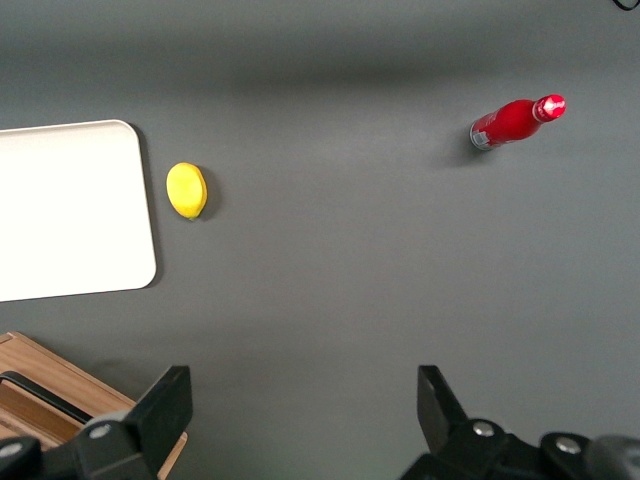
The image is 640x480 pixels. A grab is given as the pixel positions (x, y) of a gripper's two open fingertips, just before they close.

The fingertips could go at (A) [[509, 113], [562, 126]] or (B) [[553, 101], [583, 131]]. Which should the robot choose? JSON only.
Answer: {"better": "A", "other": "finger_hits_object"}

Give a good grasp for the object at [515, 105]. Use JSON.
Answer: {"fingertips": [[527, 87], [537, 142]]}

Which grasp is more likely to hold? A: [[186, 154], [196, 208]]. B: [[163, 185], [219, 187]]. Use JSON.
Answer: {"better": "B", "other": "finger_hits_object"}

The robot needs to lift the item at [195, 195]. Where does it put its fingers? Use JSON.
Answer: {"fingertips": [[165, 189], [217, 193]]}

